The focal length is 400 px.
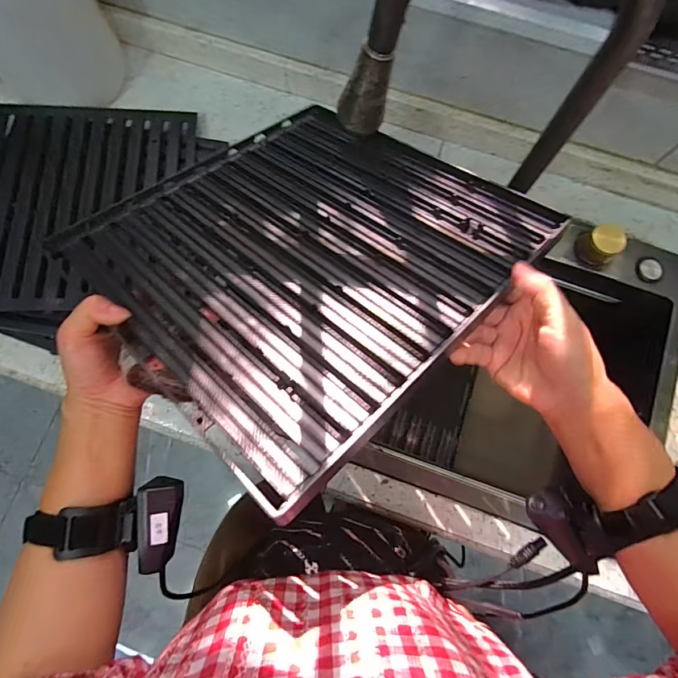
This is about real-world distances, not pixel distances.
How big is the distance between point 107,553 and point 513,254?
1.350ft

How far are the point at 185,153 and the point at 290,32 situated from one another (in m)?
0.234

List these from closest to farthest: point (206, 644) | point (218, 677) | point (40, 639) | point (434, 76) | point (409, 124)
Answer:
point (218, 677), point (206, 644), point (40, 639), point (434, 76), point (409, 124)

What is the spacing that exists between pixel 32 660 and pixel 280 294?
308 mm

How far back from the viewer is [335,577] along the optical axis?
0.326 m

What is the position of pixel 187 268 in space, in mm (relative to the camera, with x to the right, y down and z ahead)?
(-133, -62, 352)

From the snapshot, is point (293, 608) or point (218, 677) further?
point (293, 608)

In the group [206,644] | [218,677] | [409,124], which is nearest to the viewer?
[218,677]

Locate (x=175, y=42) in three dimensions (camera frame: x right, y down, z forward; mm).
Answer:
(-270, -489, 661)

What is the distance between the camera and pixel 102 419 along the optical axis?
1.079 ft

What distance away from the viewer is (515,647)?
123.7 centimetres

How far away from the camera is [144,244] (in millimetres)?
378

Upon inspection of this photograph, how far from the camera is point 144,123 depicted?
629mm

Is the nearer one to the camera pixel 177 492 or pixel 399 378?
pixel 399 378

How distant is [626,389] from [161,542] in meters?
0.645

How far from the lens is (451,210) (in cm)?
38.0

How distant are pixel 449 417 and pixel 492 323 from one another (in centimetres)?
40.3

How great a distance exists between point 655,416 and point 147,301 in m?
0.665

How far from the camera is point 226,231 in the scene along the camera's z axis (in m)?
0.382

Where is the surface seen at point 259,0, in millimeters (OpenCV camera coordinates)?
(-111, -475, 561)

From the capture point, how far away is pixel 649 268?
1.968ft

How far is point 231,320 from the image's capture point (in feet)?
1.036

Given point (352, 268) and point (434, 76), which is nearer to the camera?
point (352, 268)
